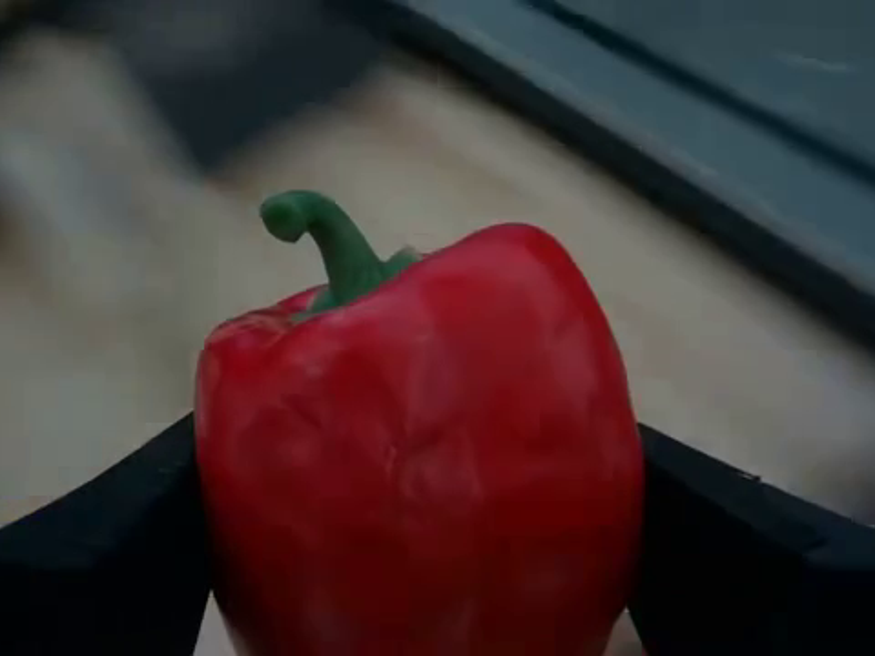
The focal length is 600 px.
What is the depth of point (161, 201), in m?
0.382
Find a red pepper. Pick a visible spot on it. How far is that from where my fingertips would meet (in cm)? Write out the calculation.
Where the fingertips would meet: pixel (412, 433), depth ≈ 10.9 cm
Red pepper: pixel (420, 447), depth ≈ 6.9 cm
Forward = object depth - fingertip depth = 6.9 - 10.9 = -4.0 cm
Right of the fingertips ≈ -0.3 cm
Down from the fingertips ≈ -0.5 cm
Total distance = sqrt(forward^2 + right^2 + down^2) = sqrt((-4.0)^2 + (-0.3)^2 + (-0.5)^2) = 4.0 cm
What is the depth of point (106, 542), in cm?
6.1
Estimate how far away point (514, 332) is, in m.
0.074
